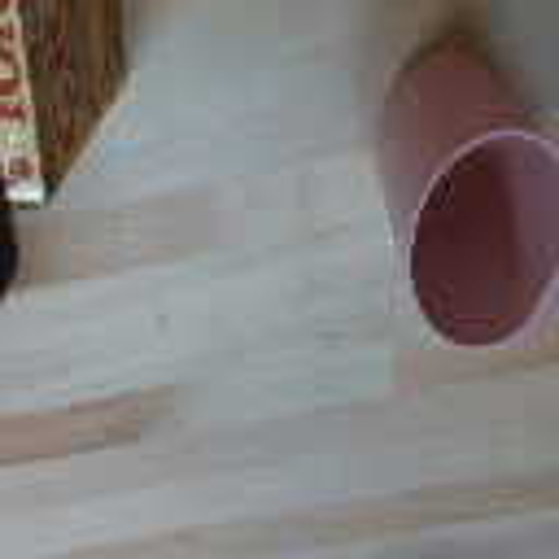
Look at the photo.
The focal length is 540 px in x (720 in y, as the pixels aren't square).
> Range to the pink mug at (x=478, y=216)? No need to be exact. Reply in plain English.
The pink mug at (x=478, y=216) has a depth from the camera of 31 cm.
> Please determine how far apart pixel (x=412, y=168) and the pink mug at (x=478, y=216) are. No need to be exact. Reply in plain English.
The distance separating pixel (x=412, y=168) and the pink mug at (x=478, y=216) is roughly 8 cm.
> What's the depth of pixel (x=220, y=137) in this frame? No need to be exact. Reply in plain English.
Relative to the camera, pixel (x=220, y=137) sits at a depth of 32 cm.
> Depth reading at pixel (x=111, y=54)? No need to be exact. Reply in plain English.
The distance between the lens and pixel (x=111, y=54) is 28 cm.
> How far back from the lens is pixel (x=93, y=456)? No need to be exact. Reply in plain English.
The camera is separated from pixel (x=93, y=456) by 39 cm.
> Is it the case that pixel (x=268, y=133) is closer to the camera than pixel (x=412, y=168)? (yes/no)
no
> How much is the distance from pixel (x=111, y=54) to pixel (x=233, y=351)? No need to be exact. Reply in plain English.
A straight line from pixel (x=111, y=54) to pixel (x=233, y=351) would be 16 cm long.
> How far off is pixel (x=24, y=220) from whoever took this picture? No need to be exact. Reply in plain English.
By my estimate, pixel (x=24, y=220) is 33 cm from the camera.
